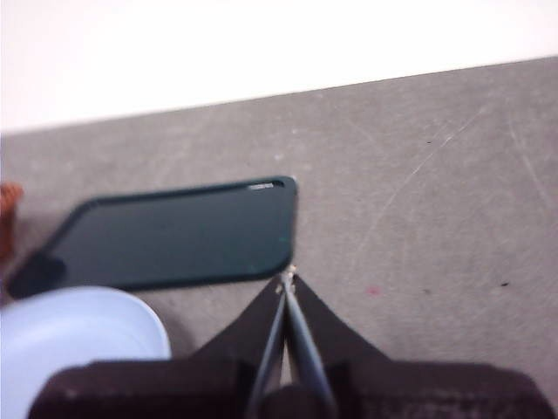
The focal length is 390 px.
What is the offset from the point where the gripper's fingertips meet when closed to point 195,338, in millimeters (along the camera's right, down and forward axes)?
(-66, 64, 162)

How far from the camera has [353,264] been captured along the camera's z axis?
1.045ft

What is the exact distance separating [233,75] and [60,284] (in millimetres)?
505

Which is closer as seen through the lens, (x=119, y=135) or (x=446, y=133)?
(x=446, y=133)

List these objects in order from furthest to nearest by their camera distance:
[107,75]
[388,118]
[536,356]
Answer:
[107,75] > [388,118] > [536,356]

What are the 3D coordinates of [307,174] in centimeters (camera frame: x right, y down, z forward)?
(2.5, -4.0, 45.9)

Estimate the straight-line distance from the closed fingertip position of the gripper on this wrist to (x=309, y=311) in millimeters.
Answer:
23

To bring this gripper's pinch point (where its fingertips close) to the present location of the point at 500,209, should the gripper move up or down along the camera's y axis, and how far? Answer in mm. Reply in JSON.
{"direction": "up", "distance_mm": 28}

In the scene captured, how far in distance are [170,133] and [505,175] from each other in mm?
497

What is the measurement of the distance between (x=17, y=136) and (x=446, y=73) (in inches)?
32.82

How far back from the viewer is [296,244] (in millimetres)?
352

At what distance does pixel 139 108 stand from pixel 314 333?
2.583ft

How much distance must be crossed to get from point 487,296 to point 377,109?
0.390 metres

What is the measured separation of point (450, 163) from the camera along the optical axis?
0.425m

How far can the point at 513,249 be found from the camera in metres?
0.303

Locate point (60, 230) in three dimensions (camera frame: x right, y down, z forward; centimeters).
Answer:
(-24.6, 2.5, 43.1)

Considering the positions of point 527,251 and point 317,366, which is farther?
point 527,251

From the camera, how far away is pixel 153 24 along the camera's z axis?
0.696 metres

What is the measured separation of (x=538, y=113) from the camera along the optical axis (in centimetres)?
49.0

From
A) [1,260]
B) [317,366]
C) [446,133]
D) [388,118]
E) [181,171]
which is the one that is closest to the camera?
[317,366]

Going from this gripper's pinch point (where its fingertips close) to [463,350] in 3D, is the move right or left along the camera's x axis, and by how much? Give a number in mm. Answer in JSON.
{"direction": "right", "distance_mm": 106}

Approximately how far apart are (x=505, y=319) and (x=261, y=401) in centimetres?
23.0

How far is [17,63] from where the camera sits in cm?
75.0

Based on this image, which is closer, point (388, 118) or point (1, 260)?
point (1, 260)

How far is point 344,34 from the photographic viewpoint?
2.242 feet

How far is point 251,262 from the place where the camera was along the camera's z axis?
33.2cm

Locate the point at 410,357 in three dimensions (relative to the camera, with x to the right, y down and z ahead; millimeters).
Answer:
(76, 91, 241)
